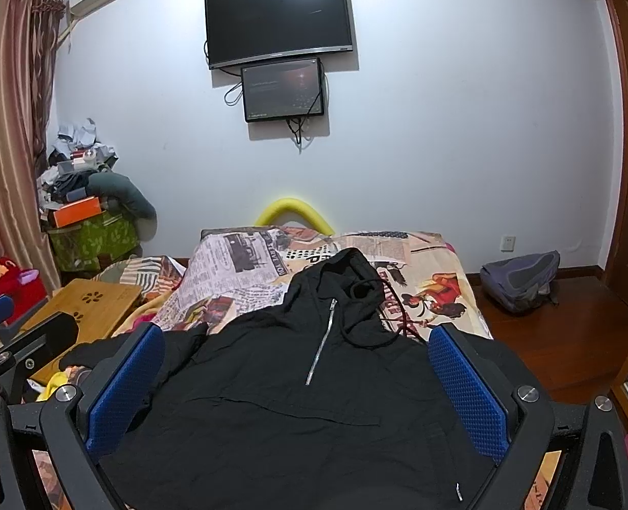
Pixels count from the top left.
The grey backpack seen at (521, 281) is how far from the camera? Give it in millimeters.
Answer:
Roughly 1334 mm.
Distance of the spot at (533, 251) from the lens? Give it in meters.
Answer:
Its depth is about 1.60 m.
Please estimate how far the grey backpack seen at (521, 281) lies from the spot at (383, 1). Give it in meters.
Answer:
Estimated: 1.57 m.
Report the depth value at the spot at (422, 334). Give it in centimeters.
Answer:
About 62 cm from the camera.
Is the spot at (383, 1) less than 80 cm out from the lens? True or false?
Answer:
false
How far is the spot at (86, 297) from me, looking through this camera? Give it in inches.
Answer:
Roughly 34 in from the viewpoint.
